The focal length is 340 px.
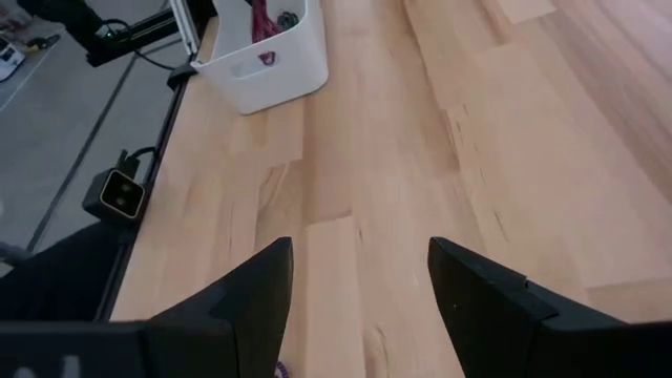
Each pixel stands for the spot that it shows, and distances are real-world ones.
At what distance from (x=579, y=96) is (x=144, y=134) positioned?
7.449ft

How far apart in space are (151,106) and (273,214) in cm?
232.9

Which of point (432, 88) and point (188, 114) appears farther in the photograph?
point (188, 114)

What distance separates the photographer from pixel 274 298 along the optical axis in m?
0.081

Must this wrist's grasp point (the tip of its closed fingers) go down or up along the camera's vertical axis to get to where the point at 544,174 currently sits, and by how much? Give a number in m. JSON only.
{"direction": "up", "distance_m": 0.031}

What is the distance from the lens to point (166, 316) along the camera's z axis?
0.189 ft

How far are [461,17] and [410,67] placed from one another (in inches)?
3.54

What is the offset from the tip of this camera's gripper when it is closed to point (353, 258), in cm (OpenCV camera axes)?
(0.4, 3.3, 15.2)

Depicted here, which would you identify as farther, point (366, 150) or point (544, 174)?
point (366, 150)

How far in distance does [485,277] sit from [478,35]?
35.3 centimetres

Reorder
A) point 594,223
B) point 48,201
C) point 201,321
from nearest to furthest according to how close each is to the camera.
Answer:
point 201,321 → point 594,223 → point 48,201

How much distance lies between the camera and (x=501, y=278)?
0.075m

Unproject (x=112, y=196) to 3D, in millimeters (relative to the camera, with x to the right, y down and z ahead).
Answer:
(-227, 5, 346)

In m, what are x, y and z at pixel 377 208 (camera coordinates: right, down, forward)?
(0.035, 0.013, 0.278)

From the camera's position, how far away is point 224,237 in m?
0.318

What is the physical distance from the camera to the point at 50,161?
7.572ft

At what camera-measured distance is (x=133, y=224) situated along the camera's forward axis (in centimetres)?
36.5

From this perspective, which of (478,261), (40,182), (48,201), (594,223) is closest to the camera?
(478,261)

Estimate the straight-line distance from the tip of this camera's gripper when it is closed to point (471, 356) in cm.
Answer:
4.2

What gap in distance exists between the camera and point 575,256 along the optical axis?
0.210 m

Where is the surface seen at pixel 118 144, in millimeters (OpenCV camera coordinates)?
(-1358, -300, 2118)

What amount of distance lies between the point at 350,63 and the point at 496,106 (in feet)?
0.591

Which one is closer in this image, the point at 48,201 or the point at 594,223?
the point at 594,223

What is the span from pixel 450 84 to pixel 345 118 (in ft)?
0.352

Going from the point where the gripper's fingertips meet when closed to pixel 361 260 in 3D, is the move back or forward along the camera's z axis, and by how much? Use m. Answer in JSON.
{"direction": "forward", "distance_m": 0.149}

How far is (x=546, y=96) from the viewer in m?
0.283

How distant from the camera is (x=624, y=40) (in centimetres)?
28.6
